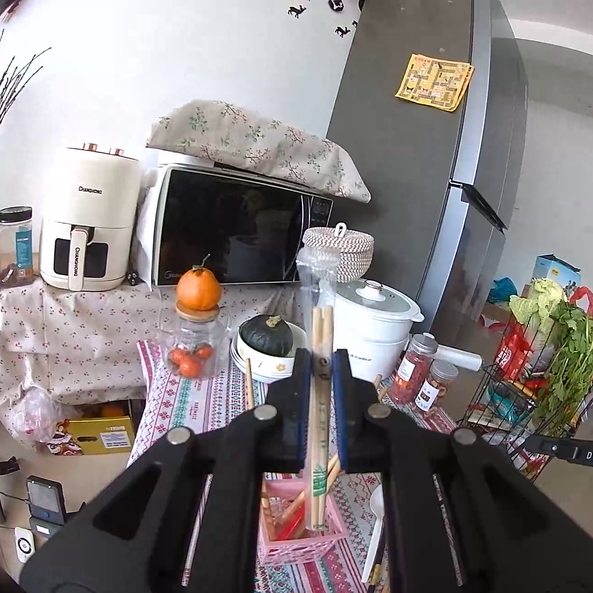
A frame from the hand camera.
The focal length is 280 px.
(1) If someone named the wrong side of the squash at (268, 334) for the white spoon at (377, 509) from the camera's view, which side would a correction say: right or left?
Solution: Right.
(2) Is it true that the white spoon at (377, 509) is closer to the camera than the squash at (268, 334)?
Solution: Yes.
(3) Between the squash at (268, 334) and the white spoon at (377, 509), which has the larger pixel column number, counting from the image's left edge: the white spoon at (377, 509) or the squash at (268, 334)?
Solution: The white spoon.
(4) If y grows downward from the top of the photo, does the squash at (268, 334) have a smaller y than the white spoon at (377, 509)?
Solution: Yes.
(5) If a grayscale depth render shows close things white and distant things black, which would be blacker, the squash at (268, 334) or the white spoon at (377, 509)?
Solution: The squash.
